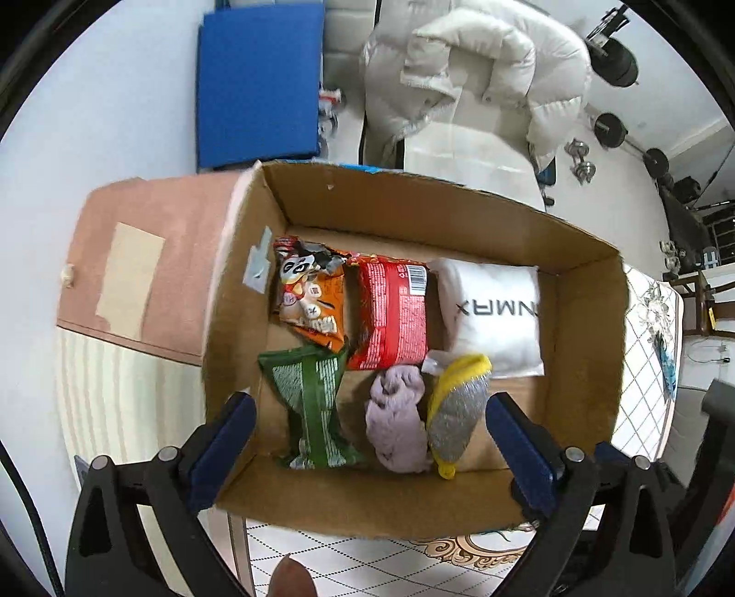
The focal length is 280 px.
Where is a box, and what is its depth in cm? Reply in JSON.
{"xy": [377, 510], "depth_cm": 17.3}
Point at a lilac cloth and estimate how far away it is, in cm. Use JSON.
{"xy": [398, 423], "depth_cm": 21.2}
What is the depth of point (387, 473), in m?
0.24
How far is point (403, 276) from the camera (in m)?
0.23
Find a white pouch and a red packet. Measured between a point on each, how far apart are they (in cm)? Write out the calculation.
White pouch: at (494, 317), depth ~ 21.0 cm
Red packet: at (393, 317), depth ~ 22.5 cm
Difference across the image ~ 8.1 cm
Depth difference = 22.5 - 21.0 = 1.5 cm
Total distance = sqrt(difference across the image**2 + depth difference**2) = sqrt(8.1**2 + 1.5**2) = 8.2 cm
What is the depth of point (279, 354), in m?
0.23
